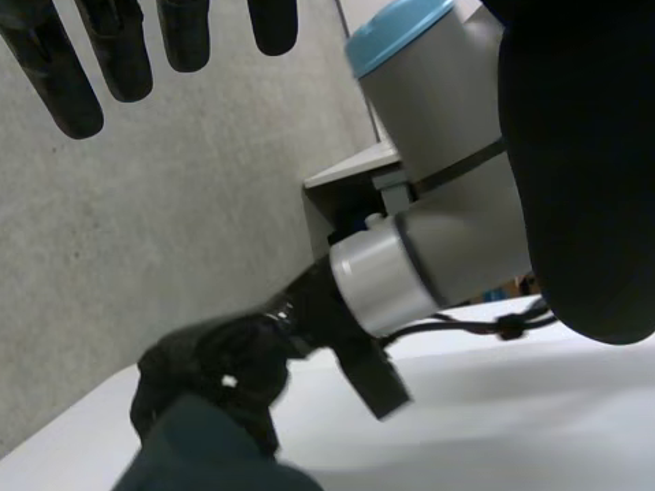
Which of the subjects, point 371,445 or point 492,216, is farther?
point 371,445

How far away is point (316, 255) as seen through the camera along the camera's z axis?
176.2 cm

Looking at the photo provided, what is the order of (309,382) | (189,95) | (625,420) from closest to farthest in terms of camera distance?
(625,420) < (309,382) < (189,95)

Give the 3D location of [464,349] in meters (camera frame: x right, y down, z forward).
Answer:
(0.143, 0.110, 0.574)

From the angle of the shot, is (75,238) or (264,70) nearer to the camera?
(75,238)

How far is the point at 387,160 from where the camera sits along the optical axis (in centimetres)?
169.3

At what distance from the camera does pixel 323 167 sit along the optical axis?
1991mm

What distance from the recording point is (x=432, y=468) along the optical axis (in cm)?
40.1

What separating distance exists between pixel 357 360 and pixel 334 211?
1685 mm

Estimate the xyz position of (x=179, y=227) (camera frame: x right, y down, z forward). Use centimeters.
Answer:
(-31.6, -3.8, 113.1)

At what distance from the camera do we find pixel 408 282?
30.7 cm

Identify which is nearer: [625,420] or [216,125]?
[625,420]

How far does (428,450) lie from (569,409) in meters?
0.113

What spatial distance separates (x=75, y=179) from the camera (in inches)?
35.24

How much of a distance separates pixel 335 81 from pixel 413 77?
212.3 centimetres

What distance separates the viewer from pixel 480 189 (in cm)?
29.7

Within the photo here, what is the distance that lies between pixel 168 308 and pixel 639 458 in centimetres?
86.1

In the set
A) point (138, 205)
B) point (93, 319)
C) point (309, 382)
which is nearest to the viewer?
point (309, 382)

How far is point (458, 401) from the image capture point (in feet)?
1.575

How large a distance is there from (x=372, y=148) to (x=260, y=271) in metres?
1.154

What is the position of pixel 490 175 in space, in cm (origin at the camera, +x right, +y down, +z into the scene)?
(8.7, -3.7, 29.4)

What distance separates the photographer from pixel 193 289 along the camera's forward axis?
113.2cm

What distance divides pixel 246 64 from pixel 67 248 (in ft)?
3.043
